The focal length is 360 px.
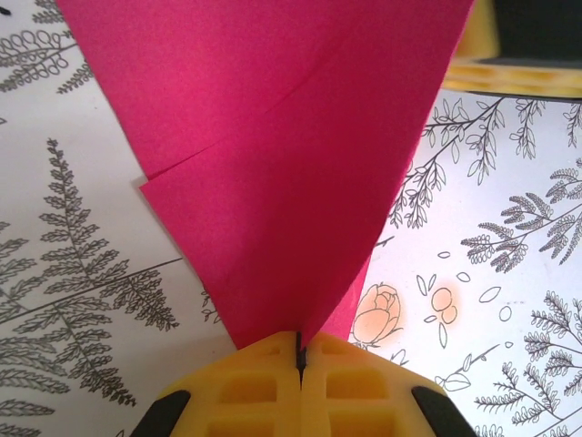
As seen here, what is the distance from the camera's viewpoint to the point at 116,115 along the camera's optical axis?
8.0 centimetres

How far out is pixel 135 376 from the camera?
3.22 inches

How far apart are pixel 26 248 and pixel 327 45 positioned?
86 mm

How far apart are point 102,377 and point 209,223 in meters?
0.042

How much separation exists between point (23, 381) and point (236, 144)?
0.230ft

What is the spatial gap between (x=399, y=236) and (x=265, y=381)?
0.204 ft

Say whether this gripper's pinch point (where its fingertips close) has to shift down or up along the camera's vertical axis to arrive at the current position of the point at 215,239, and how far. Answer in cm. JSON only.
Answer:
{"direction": "up", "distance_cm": 2.9}

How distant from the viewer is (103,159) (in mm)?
79

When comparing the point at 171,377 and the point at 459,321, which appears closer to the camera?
the point at 171,377

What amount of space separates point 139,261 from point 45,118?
0.120 ft

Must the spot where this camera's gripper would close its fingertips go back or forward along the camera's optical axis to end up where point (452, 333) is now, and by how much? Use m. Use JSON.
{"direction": "forward", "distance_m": 0.026}

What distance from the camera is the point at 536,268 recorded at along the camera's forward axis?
13.7 centimetres

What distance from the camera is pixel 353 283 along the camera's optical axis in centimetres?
10.4

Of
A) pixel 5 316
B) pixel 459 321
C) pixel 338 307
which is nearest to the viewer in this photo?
pixel 5 316

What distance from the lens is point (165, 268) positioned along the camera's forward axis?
0.084 meters

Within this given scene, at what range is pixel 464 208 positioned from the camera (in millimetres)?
122

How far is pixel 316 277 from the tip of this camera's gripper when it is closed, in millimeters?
19

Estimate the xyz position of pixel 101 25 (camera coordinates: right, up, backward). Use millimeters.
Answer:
(-43, 44, -79)

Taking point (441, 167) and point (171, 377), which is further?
point (441, 167)

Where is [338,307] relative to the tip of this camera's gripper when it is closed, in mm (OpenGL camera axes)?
(11, 9, -8)

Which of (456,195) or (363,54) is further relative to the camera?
(456,195)

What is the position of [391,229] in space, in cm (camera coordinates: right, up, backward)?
(3.0, -0.3, -11.0)

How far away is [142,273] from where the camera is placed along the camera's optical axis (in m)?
0.082

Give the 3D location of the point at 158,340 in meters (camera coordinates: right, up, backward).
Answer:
(-0.032, -0.029, -0.084)

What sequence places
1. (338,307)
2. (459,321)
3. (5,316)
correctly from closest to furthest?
(5,316)
(338,307)
(459,321)

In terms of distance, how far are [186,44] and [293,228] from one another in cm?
5.3

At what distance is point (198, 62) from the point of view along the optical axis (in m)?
0.087
